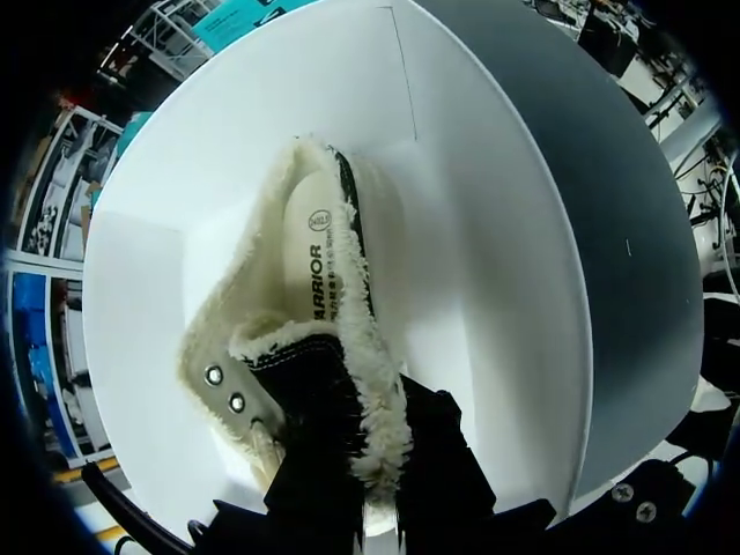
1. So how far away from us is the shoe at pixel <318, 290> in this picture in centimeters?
11.4 cm.
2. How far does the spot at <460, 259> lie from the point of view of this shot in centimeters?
16.5 cm.
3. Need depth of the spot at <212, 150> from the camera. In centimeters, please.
12.7 cm.
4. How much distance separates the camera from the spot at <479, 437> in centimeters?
14.9 cm.
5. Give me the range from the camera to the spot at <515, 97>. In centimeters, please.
16.1 cm.
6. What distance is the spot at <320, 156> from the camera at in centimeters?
10.8 cm.
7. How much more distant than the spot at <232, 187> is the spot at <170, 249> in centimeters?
2.8 cm.
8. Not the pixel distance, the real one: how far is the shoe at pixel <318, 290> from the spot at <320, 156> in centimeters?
6.7 cm.
